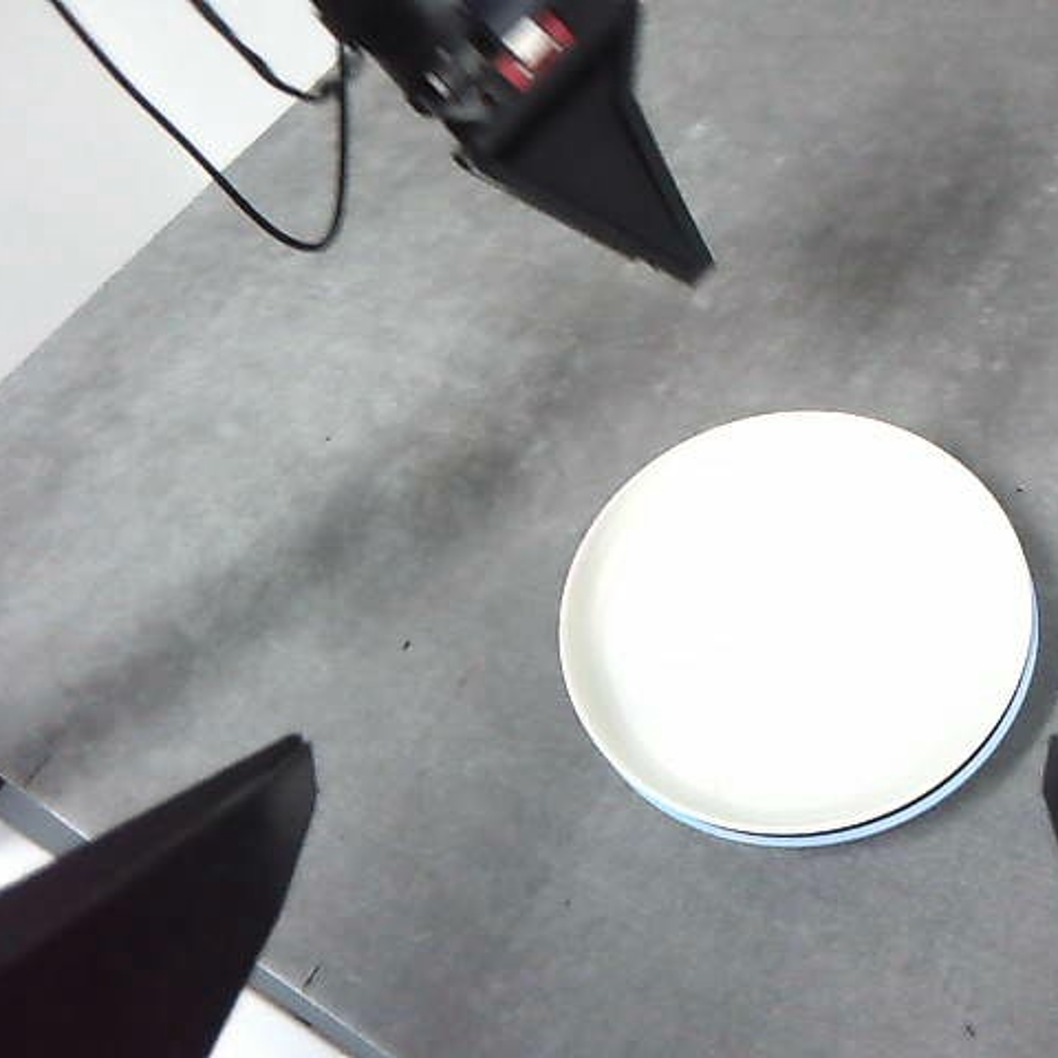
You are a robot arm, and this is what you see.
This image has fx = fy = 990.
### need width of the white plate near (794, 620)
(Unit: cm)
About 20.4 cm across.

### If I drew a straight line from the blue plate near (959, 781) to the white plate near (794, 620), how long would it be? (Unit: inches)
About 4.1 in, straight-line.

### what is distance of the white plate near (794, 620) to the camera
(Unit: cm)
Maybe 45.2 cm.

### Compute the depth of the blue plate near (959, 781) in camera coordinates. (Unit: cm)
It's about 38.2 cm away.

